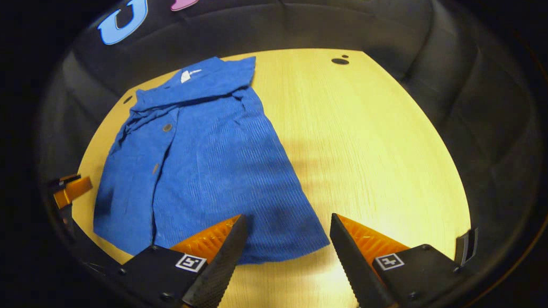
The surface at x=182, y=235 lies at roughly 0.174 metres from the camera.
Of the surface at x=365, y=117 and the surface at x=227, y=211, the one in front from the camera's view is the surface at x=227, y=211.
Of the surface at x=192, y=52 and the surface at x=378, y=263, the one farther from the camera is the surface at x=192, y=52.
